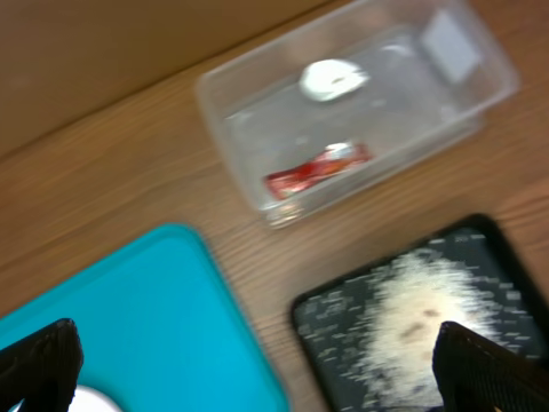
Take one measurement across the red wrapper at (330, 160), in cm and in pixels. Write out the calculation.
True size ≈ 14.0 cm
Edge pixels: (269, 189), (364, 145)
Apparent size = √((364 − 269)² + (189 − 145)²) = 105 px
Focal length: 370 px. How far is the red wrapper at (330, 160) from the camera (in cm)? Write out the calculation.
Depth = focal length × true size ÷ apparent size = 370 × 14.0 ÷ 105 = 49.3 cm
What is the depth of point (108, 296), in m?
0.494
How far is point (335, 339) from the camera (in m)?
0.450
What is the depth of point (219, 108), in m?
0.496
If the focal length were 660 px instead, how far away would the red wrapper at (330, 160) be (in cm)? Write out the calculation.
Depth = focal length × true size ÷ apparent size = 660 × 14.0 ÷ 105 = 88.0 cm
